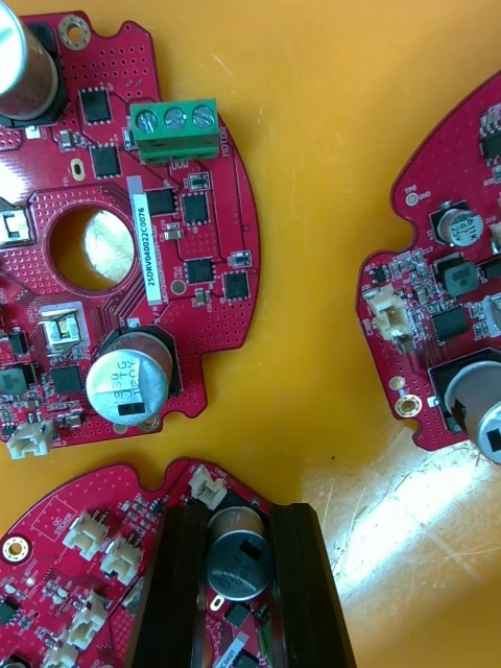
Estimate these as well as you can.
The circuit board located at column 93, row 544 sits 10.3 cm from the camera.
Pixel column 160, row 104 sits 7.2 cm from the camera.
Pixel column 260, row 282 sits 9.6 cm from the camera.
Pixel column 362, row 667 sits 12.2 cm from the camera.
